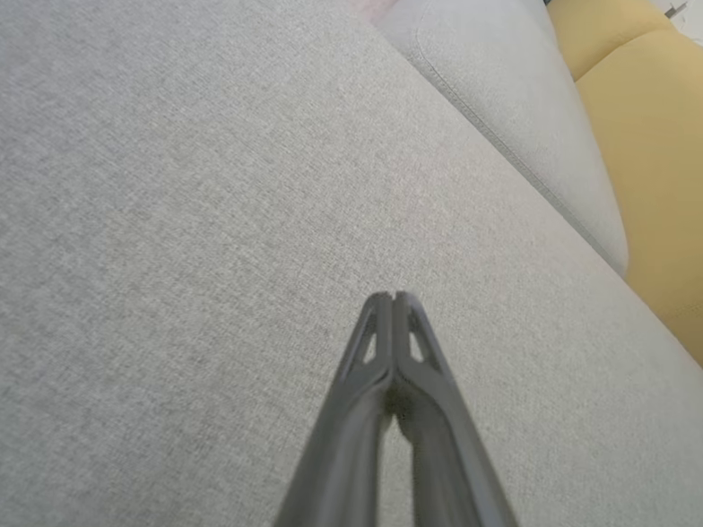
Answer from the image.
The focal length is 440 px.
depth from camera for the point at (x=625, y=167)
963 mm
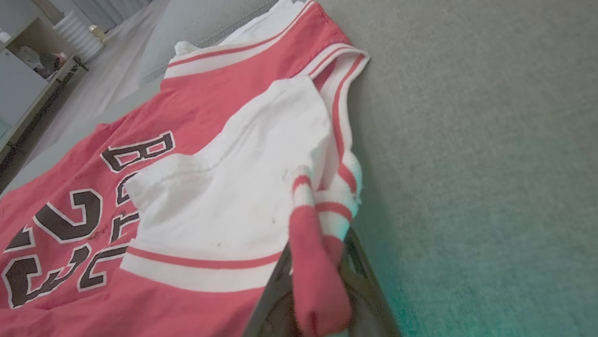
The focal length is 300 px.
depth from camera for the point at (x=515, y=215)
105 mm
